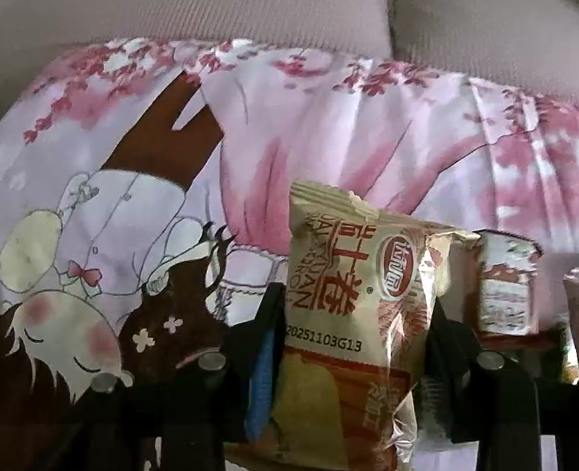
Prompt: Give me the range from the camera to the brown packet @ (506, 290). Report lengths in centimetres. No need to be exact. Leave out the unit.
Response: 18

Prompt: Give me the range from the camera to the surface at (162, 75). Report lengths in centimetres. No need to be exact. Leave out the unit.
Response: 29

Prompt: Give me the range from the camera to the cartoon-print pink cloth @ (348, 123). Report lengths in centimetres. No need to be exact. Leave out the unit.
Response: 26

